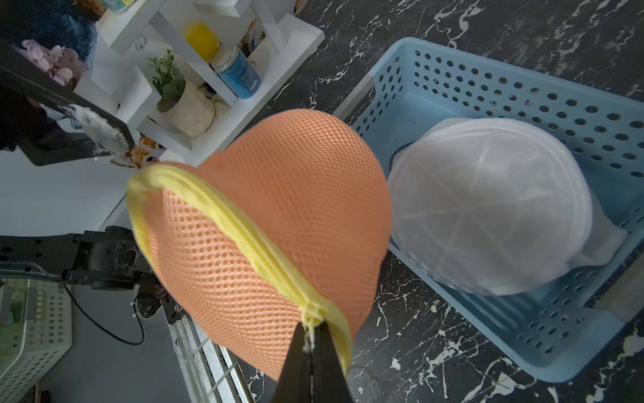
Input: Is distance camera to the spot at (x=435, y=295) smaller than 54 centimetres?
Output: yes
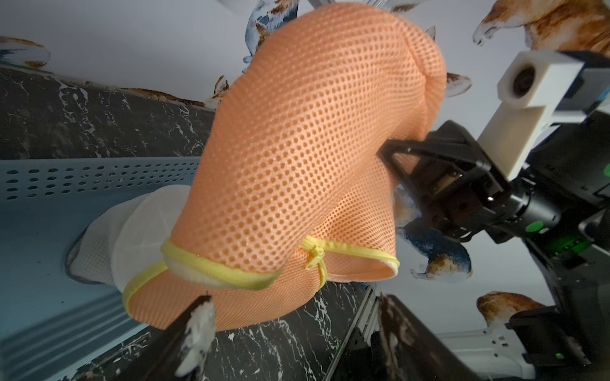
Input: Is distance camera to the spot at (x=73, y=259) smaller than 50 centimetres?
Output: yes
